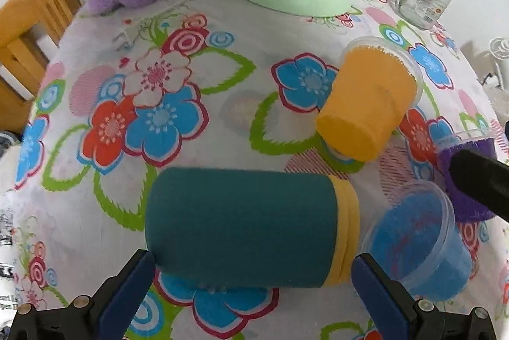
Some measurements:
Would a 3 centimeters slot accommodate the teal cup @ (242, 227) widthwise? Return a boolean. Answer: False
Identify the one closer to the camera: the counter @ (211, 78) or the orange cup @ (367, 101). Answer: orange cup
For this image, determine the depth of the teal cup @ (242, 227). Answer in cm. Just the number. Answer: 11.1
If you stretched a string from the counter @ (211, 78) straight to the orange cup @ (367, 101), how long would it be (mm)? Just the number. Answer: 136
